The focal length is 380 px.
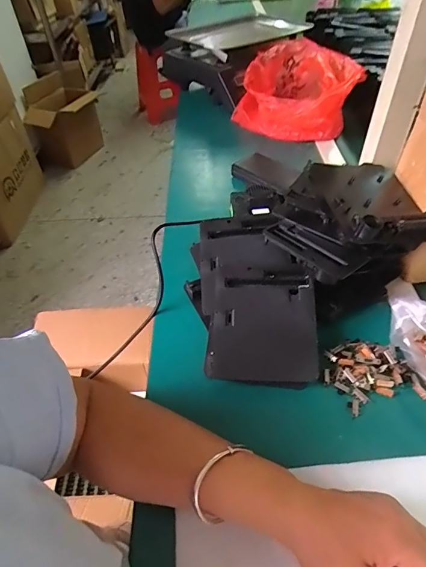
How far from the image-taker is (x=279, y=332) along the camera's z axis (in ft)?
1.38

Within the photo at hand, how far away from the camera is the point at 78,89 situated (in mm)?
2122

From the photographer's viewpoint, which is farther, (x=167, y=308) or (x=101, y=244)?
(x=101, y=244)

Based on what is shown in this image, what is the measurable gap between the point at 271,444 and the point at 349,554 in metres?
0.14

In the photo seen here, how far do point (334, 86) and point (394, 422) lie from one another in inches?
26.71

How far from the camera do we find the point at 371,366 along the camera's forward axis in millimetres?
419

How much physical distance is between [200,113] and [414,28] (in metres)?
0.66

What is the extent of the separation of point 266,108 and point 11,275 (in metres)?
1.29

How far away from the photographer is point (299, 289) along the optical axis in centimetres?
44.1

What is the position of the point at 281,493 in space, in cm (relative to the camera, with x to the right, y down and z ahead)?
(5.1, 15.5, 28.0)

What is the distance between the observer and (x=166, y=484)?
0.30 m

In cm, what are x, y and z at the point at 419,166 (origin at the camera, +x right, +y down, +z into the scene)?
(24.9, -14.2, 46.1)

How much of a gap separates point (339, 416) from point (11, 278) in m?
1.56

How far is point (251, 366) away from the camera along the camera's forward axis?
41.5 cm

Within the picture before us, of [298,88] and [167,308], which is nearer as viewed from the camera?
[167,308]

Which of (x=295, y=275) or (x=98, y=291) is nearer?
(x=295, y=275)

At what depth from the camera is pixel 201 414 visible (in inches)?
16.04

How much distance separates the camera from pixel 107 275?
5.078ft

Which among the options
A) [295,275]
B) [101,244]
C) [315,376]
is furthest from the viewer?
[101,244]

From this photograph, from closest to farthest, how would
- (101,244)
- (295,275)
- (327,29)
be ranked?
(295,275) < (327,29) < (101,244)

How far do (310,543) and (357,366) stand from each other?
0.20 m

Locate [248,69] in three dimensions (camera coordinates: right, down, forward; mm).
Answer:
(76, -465, 827)

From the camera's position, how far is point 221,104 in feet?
3.22
